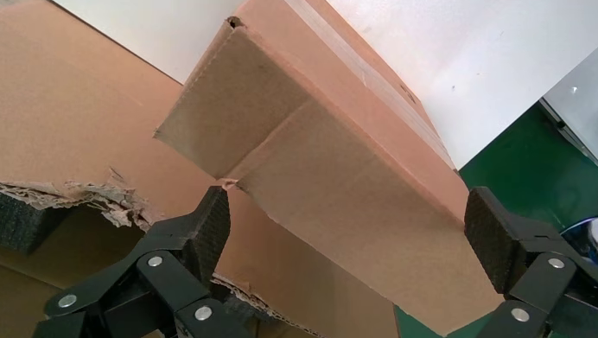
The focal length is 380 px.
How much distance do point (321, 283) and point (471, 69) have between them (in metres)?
0.260

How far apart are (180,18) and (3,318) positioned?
14.86 inches

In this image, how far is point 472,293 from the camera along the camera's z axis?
184mm

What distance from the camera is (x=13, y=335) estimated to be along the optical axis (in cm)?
42.5

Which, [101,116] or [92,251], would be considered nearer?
[101,116]

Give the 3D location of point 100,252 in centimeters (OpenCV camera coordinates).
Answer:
(-27.3, 11.6, 53.4)

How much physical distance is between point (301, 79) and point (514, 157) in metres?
1.158

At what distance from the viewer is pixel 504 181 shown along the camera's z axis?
1.147 meters

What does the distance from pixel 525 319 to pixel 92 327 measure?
0.331ft

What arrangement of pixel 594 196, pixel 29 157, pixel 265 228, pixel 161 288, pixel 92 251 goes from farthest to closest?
pixel 594 196
pixel 92 251
pixel 265 228
pixel 29 157
pixel 161 288

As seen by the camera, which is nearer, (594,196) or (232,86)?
(232,86)

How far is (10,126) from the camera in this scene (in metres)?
0.233

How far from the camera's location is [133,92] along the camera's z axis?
1.100 feet

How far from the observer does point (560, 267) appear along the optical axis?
0.096 metres

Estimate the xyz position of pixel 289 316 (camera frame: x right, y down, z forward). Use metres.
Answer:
(-0.006, 0.103, 0.259)

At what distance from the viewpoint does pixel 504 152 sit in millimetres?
1082

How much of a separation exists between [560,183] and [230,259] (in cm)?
126.7

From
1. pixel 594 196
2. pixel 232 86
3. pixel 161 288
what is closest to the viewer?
pixel 161 288

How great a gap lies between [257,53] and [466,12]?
0.296m

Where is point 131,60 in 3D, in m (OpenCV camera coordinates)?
(-0.159, -0.104, 0.373)

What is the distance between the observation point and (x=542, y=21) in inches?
13.60

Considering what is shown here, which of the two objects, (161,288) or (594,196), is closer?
(161,288)

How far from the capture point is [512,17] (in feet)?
1.137
